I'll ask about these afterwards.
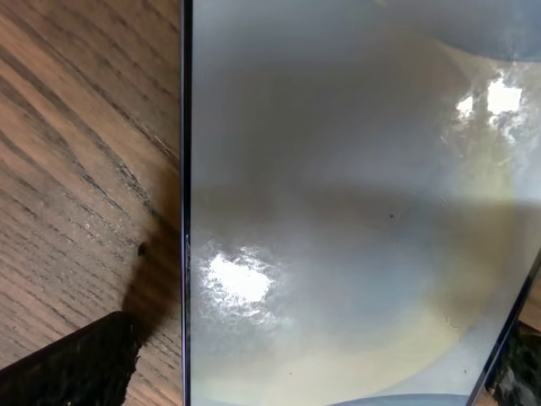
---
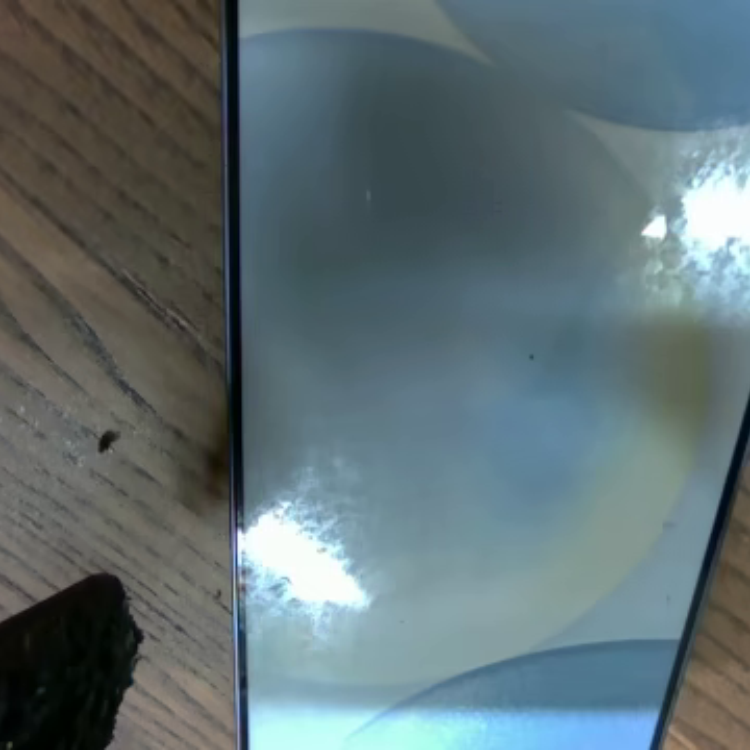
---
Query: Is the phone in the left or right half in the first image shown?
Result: Right
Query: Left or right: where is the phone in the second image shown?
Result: Right
